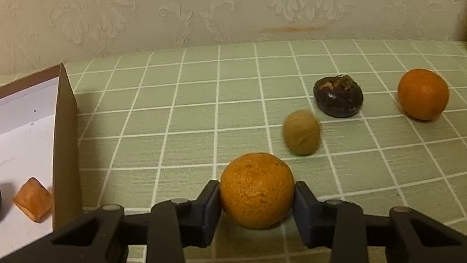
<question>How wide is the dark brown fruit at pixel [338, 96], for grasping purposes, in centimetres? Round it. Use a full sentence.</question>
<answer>From the image, the width of the dark brown fruit at pixel [338, 96] is estimated at 4 cm.</answer>
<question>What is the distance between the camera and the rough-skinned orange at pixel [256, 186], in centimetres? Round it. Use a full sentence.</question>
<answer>The camera is separated from the rough-skinned orange at pixel [256, 186] by 13 cm.</answer>
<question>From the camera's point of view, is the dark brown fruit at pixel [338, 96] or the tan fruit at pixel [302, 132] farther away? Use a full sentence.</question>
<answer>Of the tan fruit at pixel [302, 132] and the dark brown fruit at pixel [338, 96], the more remote from the camera is the dark brown fruit.</answer>
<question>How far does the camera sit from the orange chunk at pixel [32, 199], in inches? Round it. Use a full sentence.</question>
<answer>Looking through the camera, the orange chunk at pixel [32, 199] is about 6 in away.</answer>
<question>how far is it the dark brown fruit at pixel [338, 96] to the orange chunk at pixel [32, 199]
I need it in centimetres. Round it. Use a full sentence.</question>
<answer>distance from the dark brown fruit at pixel [338, 96] to the orange chunk at pixel [32, 199] is roughly 22 cm</answer>
